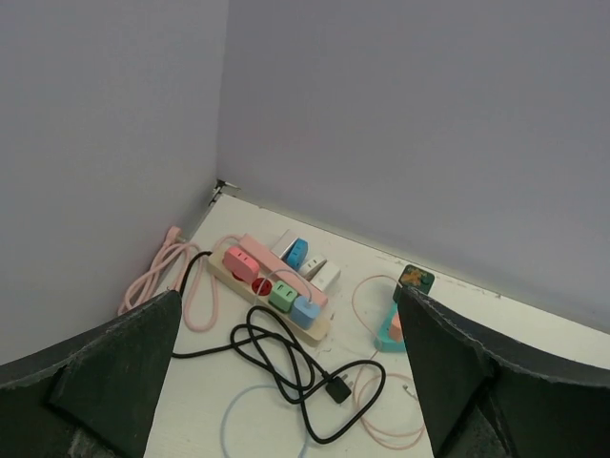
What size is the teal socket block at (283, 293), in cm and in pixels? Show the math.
True size ≈ 4.2 cm
Edge pixels: (276, 307), (288, 286)
Size in the image = √((288 − 276)² + (307 − 286)²) = 24 px
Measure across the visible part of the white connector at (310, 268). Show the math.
True size ≈ 5.2 cm
Edge pixels: (303, 276), (323, 256)
Size in the image = √((323 − 303)² + (276 − 256)²) = 28 px
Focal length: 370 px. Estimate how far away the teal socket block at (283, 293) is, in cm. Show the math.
Depth = focal length × true size / size in the image = 370 × 4.2 / 24 = 64.8 cm
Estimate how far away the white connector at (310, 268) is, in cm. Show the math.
Depth = focal length × true size / size in the image = 370 × 5.2 / 28 = 68.7 cm
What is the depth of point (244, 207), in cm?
81.3
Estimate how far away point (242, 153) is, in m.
0.771
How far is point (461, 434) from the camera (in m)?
0.093
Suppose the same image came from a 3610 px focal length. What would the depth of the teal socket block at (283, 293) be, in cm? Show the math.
Depth = focal length × true size / size in the image = 3610 × 4.2 / 24 = 631.8 cm
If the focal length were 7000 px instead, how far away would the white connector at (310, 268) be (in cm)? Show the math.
Depth = focal length × true size / size in the image = 7000 × 5.2 / 28 = 1300.0 cm
